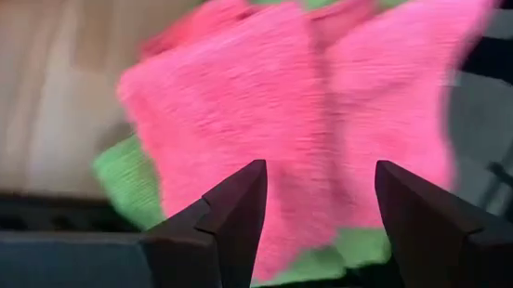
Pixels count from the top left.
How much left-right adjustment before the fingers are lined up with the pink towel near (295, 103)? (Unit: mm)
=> Left 11 mm
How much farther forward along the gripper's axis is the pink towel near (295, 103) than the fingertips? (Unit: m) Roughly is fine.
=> 0.04 m
